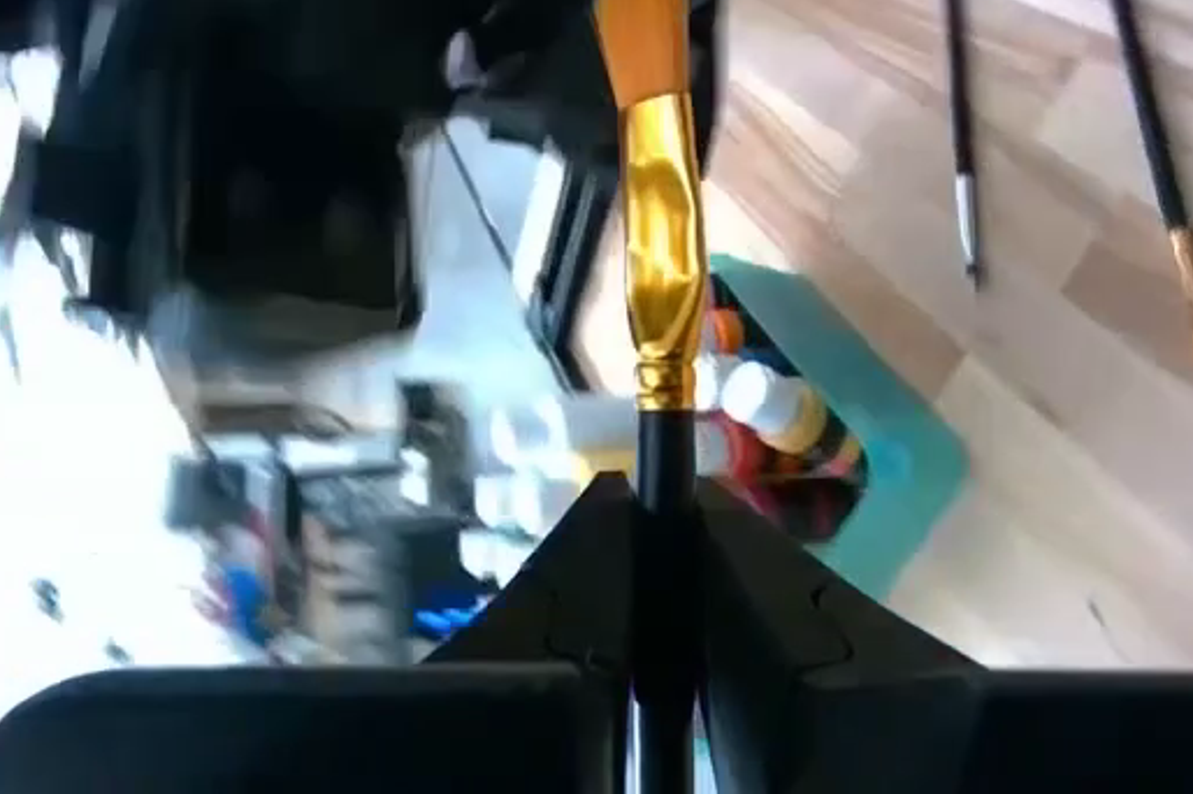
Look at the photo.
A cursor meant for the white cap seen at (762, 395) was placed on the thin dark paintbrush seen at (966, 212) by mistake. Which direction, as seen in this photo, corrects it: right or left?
left
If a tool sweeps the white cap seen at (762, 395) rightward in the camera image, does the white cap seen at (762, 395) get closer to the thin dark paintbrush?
yes
